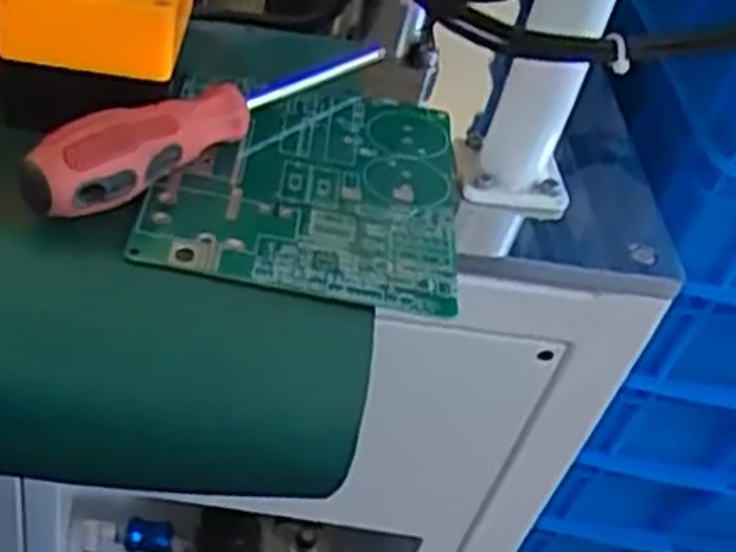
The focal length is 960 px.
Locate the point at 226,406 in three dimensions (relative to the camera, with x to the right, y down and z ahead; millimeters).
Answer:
(-53, 48, 348)

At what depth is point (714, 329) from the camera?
0.851 m

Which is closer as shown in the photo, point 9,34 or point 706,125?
point 9,34

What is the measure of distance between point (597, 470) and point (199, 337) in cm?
69.0

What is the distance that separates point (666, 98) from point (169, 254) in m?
0.613

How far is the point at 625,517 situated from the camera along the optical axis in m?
1.018

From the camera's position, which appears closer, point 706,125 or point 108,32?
point 108,32

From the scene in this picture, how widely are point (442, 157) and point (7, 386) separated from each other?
0.691 ft

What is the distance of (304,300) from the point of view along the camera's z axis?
352 millimetres

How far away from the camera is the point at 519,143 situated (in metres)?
0.607

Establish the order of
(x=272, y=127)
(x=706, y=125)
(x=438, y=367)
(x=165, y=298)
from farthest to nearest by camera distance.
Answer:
(x=706, y=125) → (x=438, y=367) → (x=272, y=127) → (x=165, y=298)

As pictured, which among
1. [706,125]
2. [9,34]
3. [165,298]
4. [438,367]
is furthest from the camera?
[706,125]

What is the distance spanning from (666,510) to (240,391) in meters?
0.759

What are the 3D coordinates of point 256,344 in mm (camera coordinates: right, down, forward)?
(-41, 25, 348)

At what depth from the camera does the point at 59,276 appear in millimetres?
341

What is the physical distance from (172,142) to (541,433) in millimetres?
382

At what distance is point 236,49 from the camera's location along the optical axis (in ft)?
1.585

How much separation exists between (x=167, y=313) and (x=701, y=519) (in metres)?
0.803

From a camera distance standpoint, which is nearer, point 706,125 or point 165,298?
point 165,298

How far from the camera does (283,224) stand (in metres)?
0.381

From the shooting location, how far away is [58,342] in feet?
1.117

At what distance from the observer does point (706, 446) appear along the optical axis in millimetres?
944

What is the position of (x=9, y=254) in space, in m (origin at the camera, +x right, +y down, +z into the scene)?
(-0.135, -0.008, 0.342)
